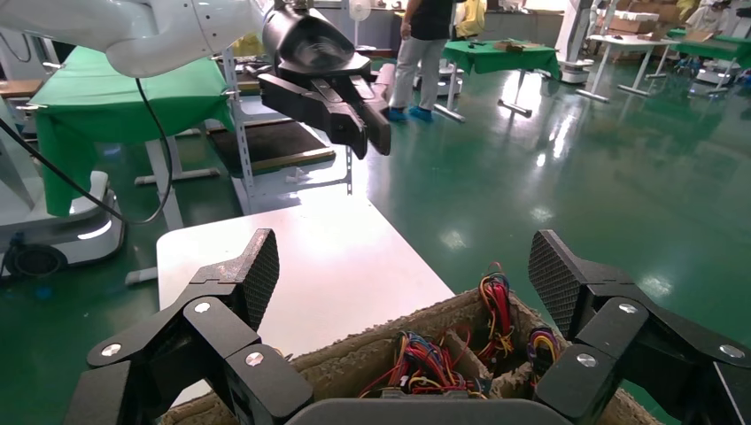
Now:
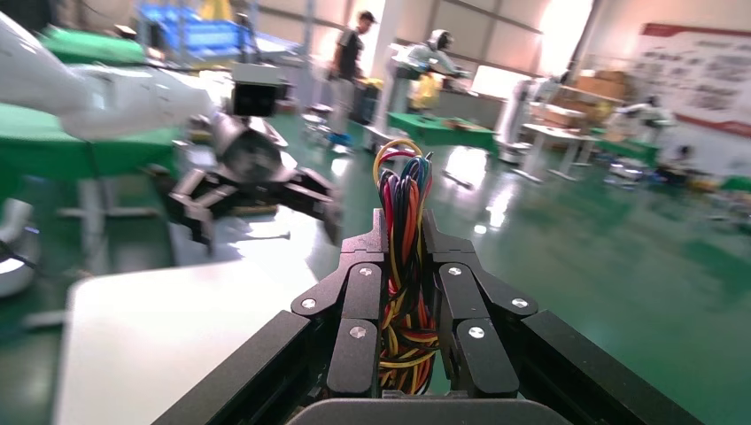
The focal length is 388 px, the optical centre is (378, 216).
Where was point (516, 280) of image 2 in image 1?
[587, 207]
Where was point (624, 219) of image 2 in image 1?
[711, 132]
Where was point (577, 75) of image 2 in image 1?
out of view
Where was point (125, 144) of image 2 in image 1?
[177, 101]
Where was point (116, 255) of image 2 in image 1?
[190, 215]
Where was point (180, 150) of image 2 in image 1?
[232, 101]
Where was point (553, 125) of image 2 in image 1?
[620, 33]
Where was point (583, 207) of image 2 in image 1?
[659, 123]
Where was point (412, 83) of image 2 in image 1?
[457, 8]
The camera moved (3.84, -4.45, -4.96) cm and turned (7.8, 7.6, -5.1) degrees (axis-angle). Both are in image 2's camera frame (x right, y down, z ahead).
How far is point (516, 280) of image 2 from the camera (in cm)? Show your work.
Match in image 1: (587, 207)
Lens distortion: small
Without the rotation = (587, 207) rotated by (-7.8, -7.6, 5.1) degrees = (524, 275)
Parallax in x = 524 − 516 = 8 px, too small to triangulate
Estimated depth ≈ 265.8 cm
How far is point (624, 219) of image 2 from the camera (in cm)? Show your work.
Match in image 1: (711, 132)
Lens distortion: small
Without the rotation = (711, 132) rotated by (-7.8, -7.6, 5.1) degrees = (630, 216)
Parallax in x = 630 − 624 = 6 px, too small to triangulate
Estimated depth ≈ 409.6 cm
